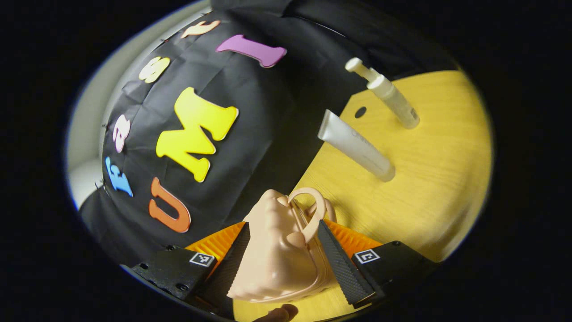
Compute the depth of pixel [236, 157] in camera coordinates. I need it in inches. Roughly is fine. 18 inches
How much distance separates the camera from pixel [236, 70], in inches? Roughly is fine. 16 inches
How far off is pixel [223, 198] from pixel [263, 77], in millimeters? 534 millimeters
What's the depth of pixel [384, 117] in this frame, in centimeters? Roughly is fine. 31 centimeters
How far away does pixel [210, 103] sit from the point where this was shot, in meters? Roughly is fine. 0.42 meters
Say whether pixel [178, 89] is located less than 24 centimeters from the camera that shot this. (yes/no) No
